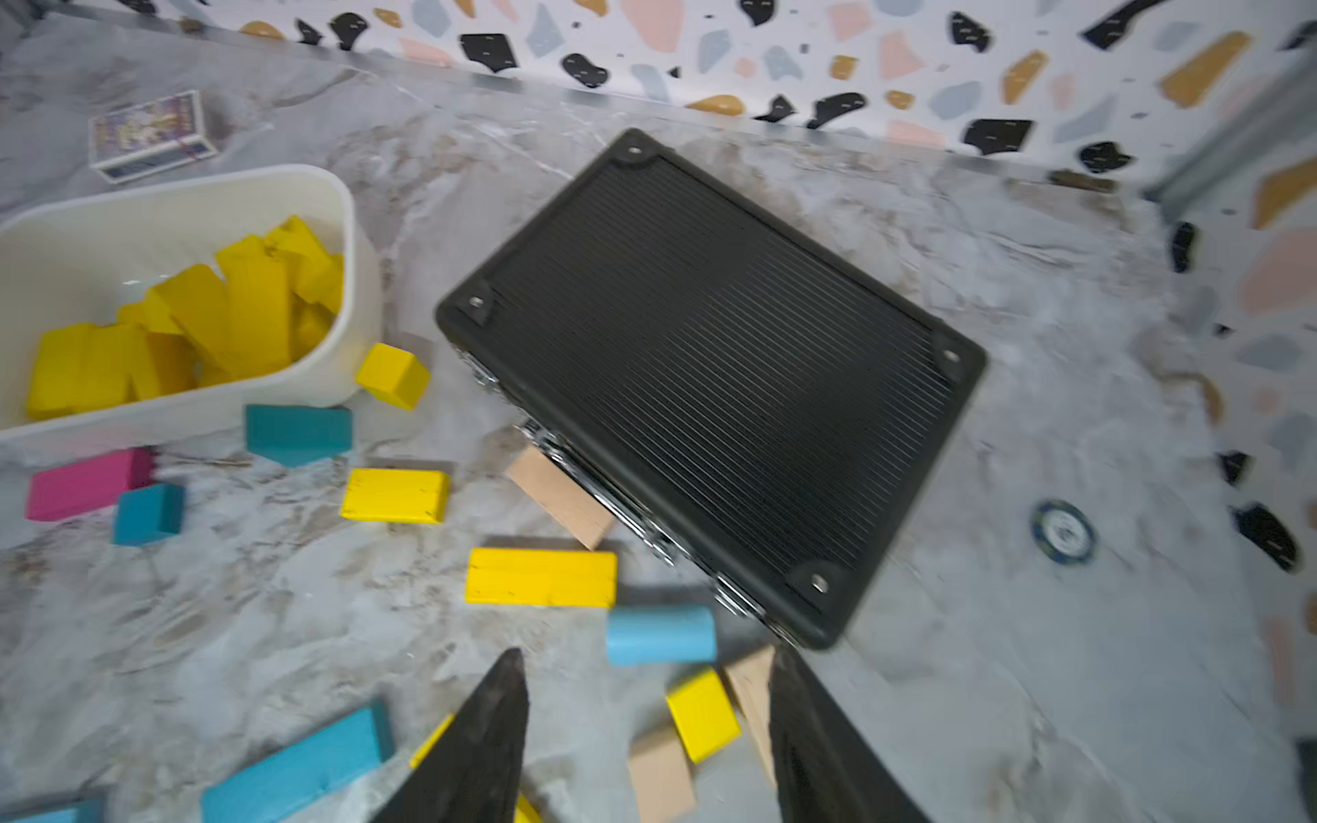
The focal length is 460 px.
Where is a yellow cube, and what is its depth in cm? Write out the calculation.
Pixel: (702, 714)
Edges: (675, 728), (730, 702)
Size in the image = √((730 − 675)² + (728 − 702)²) = 61 px
Physical size ≈ 3.1 cm
Distance from the camera = focal length × physical size ÷ size in the image = 460 × 3.1 ÷ 61 = 23.4 cm
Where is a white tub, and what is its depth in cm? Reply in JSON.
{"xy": [215, 186], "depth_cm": 32.1}
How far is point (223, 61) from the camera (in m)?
0.450
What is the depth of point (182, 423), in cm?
29.0
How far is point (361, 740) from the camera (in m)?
0.249
